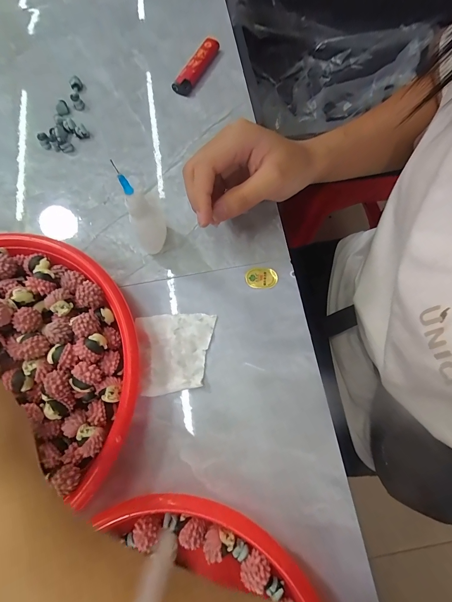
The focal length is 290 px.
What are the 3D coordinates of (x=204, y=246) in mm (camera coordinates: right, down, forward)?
(-20, -51, 271)

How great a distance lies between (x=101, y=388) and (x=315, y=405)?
163 mm

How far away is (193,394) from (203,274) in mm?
103

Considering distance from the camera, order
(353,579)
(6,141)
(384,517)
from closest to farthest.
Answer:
(353,579) < (6,141) < (384,517)

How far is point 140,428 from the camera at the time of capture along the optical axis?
0.755 feet

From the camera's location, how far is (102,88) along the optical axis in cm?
32.6

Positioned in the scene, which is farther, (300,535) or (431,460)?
(431,460)

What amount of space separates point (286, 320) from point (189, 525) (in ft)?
0.534

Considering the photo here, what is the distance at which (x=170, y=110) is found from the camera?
1.046ft

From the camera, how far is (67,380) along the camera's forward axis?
0.681 ft

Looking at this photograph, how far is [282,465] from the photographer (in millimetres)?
219

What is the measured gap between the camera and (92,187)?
0.957 ft

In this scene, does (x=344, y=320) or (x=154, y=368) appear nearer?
(x=154, y=368)

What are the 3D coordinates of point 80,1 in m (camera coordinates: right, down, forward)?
(-0.192, -0.396, 0.384)

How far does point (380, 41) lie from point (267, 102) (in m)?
0.292

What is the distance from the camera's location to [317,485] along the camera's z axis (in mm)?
214

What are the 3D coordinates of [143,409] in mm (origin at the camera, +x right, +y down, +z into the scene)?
(-66, 87, 233)

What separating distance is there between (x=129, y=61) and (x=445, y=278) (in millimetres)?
401

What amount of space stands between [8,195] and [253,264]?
0.839 feet

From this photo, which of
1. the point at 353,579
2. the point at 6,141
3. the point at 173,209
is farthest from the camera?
the point at 6,141

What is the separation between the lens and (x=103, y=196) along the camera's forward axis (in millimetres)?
289

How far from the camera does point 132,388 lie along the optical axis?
0.211 m

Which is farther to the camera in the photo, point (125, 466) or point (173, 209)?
point (173, 209)
